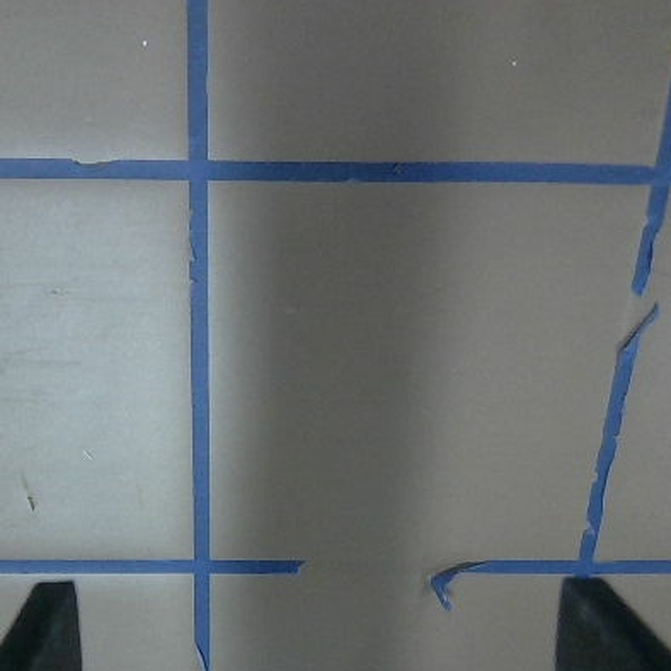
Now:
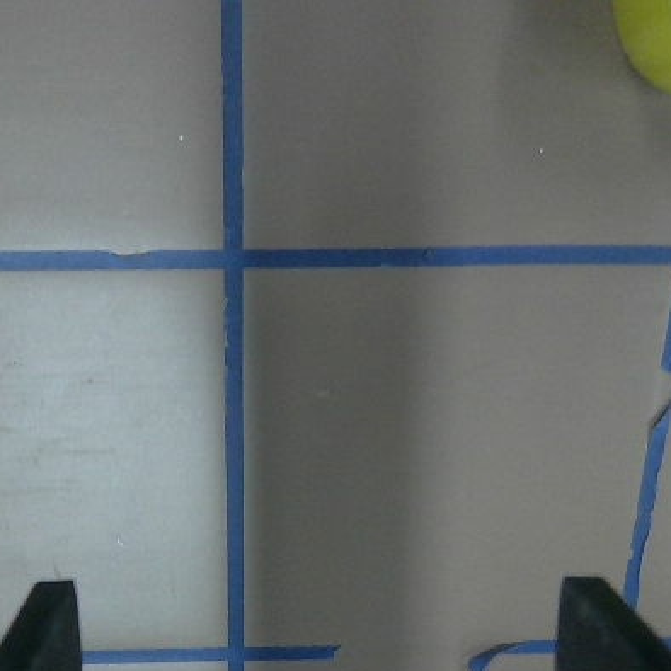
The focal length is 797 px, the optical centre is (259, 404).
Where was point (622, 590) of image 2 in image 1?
[583, 513]
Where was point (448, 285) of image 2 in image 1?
[417, 201]
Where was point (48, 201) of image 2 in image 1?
[10, 105]
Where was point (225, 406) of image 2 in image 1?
[191, 320]
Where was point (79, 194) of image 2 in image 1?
[41, 99]
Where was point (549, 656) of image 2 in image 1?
[510, 578]
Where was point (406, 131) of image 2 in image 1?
[376, 38]
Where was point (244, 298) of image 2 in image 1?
[209, 211]
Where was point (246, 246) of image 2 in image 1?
[211, 156]
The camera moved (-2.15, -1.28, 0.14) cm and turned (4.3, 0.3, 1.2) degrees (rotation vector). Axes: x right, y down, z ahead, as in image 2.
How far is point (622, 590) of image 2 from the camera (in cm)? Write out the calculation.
Match in image 1: (583, 513)
Lens distortion: small
Corrected for the turn = (583, 513) rotated by (-4.3, -0.3, -1.2) degrees = (585, 567)
Shift in x = 585 - 622 = -37 px
Pixels from centre = 585 - 259 = 326 px
Depth = (focal length * move right - pixels from centre * move ahead) / shift = (797 * (-2.15) - 326 * 0.14) / (-37) = (-1713.55 - 45.64) / (-37) = -1759.19 / (-37) = 47.5 cm
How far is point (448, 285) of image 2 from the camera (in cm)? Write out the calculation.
Match in image 1: (417, 201)
Lens distortion: small
Corrected for the turn = (417, 201) rotated by (-4.3, -0.3, -1.2) degrees = (407, 261)
Shift in x = 407 - 448 = -41 px
Pixels from centre = 407 - 259 = 148 px
Depth = (focal length * move right - pixels from centre * move ahead) / shift = (797 * (-2.15) - 148 * 0.14) / (-41) = (-1713.55 - 20.72) / (-41) = -1734.27 / (-41) = 42.3 cm
